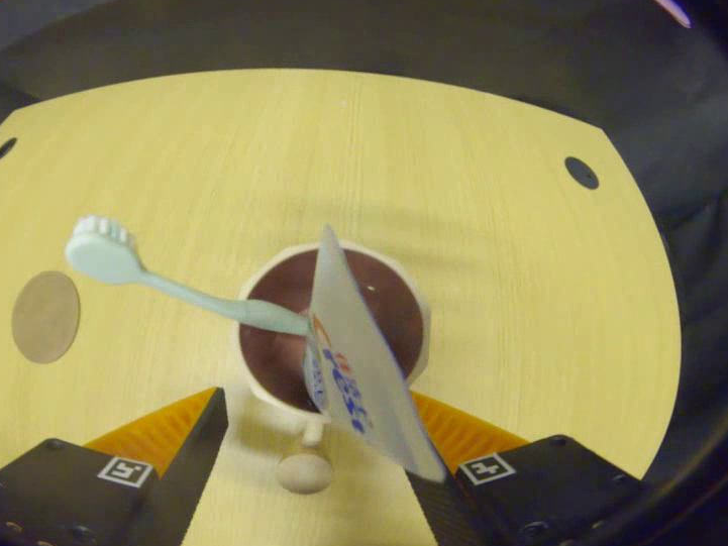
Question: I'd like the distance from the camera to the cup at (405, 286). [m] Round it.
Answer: 0.15m

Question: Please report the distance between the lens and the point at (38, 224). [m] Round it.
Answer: 0.21m

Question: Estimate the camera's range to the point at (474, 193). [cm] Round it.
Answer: 29cm

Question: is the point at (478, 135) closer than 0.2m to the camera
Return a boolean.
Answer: false

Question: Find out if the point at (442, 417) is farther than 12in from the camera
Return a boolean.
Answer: false

